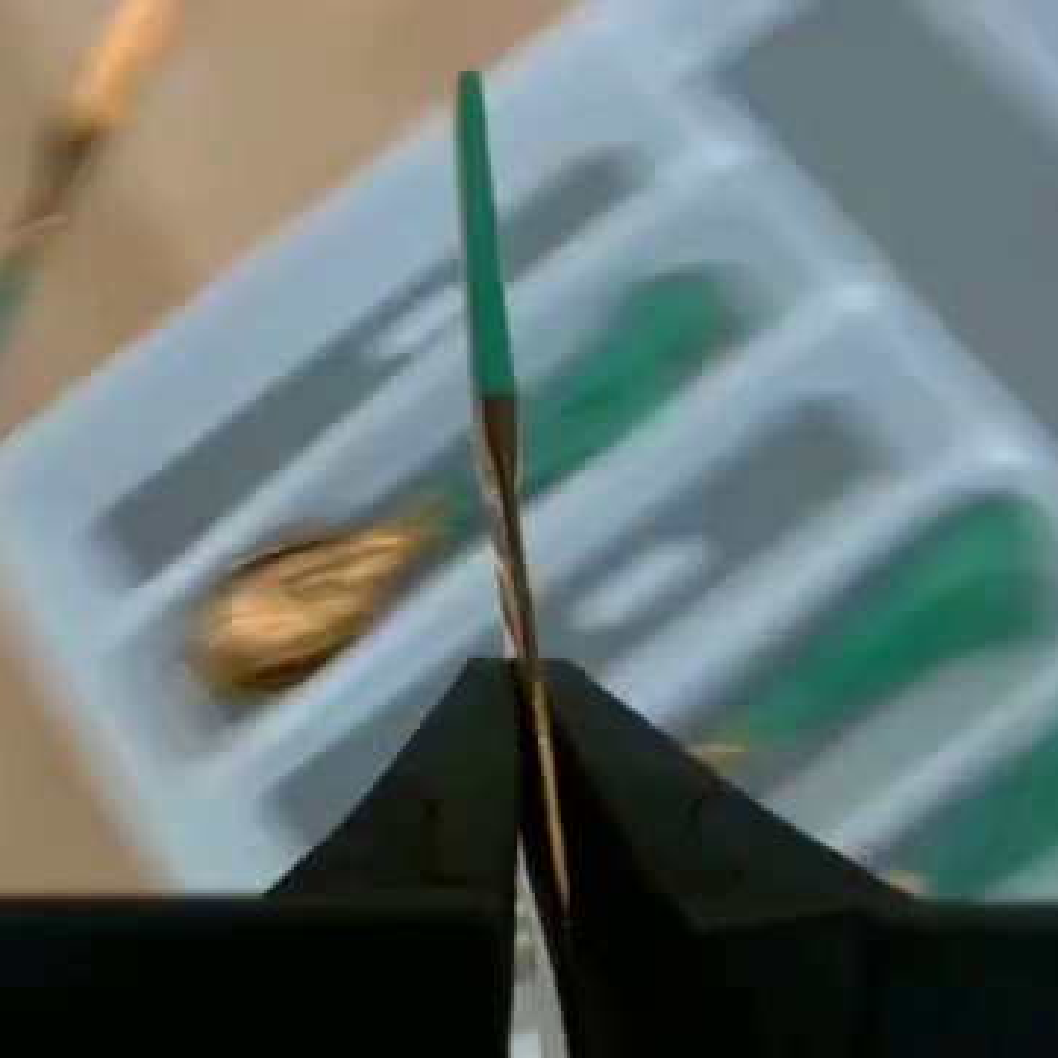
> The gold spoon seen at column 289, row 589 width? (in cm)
About 3.8 cm
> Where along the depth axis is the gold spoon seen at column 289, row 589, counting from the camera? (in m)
About 0.301 m
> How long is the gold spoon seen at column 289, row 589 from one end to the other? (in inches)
About 3.6 in
